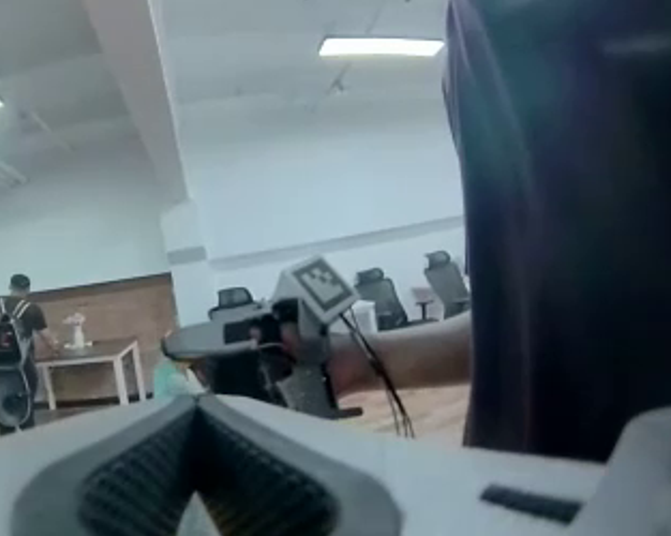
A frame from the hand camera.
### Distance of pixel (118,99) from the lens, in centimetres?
It's 246.8 cm away.

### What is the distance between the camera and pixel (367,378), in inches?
Approximately 13.6 in.

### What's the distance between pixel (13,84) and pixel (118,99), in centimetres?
That's roughly 106.6 cm.

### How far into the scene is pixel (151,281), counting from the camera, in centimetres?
307.3 cm.

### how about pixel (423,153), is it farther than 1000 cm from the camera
No.

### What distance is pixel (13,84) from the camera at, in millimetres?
1592 mm or so.

